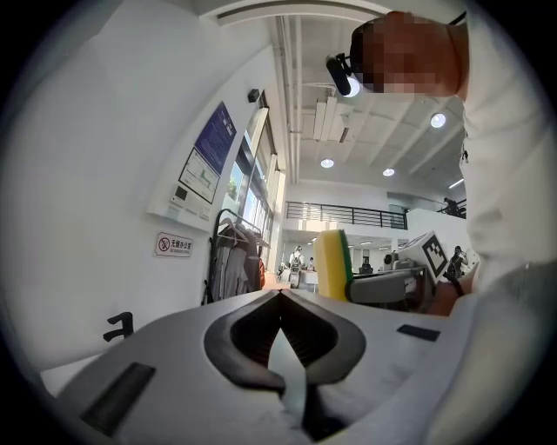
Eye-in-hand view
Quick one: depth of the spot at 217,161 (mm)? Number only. 797
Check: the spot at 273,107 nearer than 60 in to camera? No.
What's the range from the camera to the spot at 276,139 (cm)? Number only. 358.4
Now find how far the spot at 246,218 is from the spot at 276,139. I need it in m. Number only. 2.803
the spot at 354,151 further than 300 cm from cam Yes.
